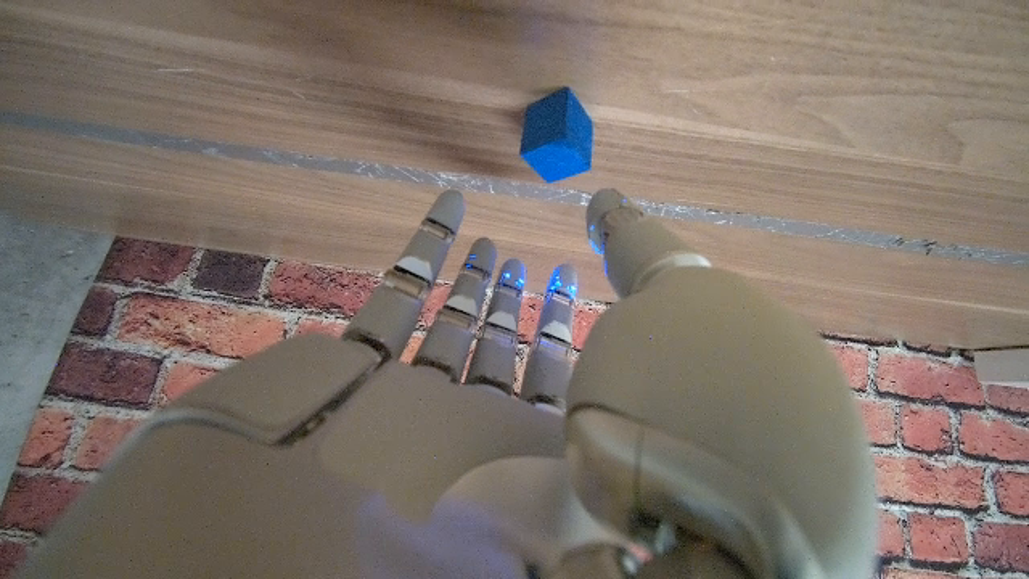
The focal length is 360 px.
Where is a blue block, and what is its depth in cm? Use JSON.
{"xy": [558, 132], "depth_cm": 15.9}
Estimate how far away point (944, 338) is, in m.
0.508
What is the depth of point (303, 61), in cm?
16.3
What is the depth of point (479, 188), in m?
0.255
